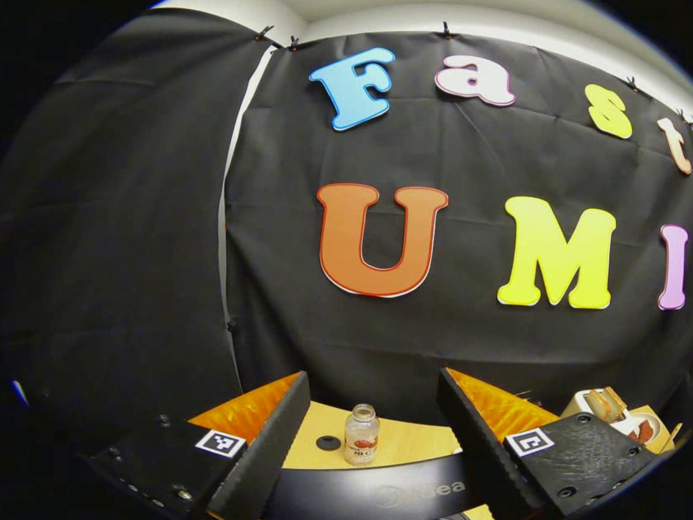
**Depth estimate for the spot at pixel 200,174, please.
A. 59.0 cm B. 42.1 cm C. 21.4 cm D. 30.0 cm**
A

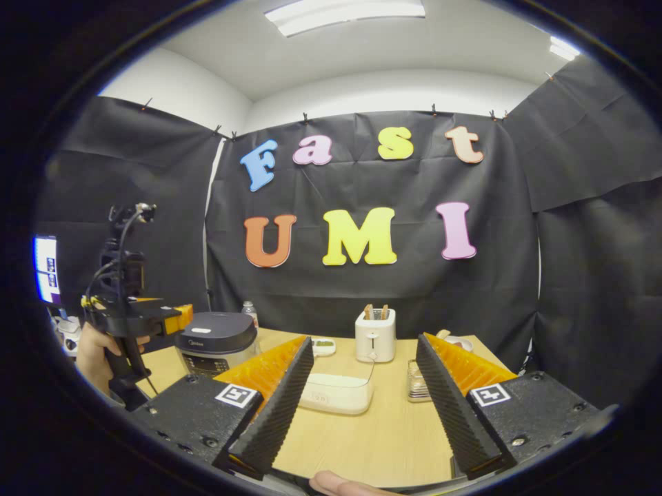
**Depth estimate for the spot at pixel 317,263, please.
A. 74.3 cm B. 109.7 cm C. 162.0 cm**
B

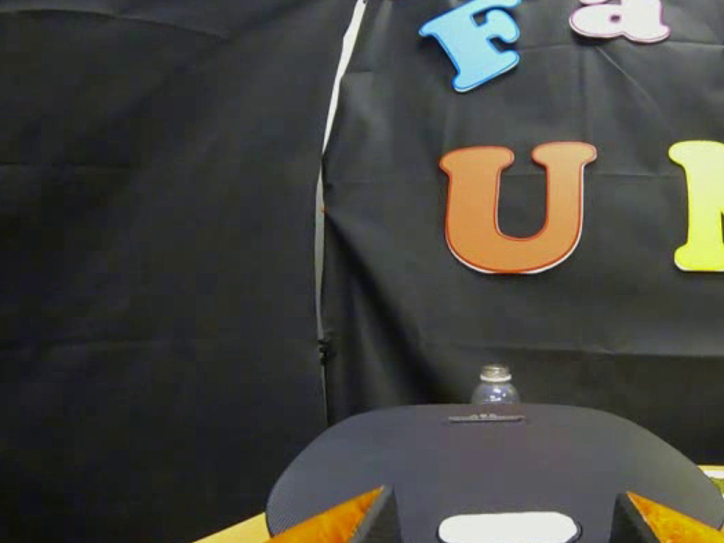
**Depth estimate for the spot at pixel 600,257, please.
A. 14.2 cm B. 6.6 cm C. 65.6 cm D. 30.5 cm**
C

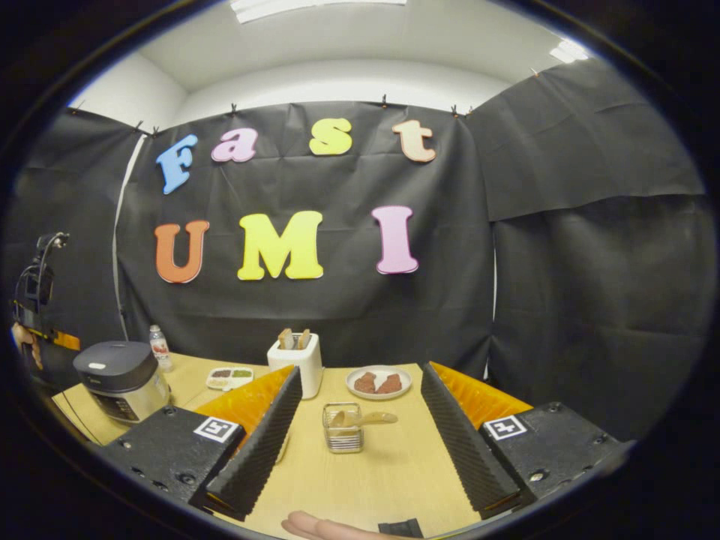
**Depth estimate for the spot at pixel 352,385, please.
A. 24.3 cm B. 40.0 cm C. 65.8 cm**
C

